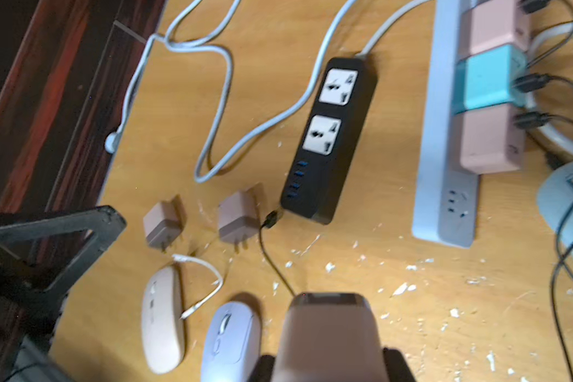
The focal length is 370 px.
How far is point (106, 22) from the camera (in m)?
0.680
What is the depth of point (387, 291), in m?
0.319
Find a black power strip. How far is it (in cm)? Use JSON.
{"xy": [319, 167], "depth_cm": 35.9}
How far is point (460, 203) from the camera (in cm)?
28.1
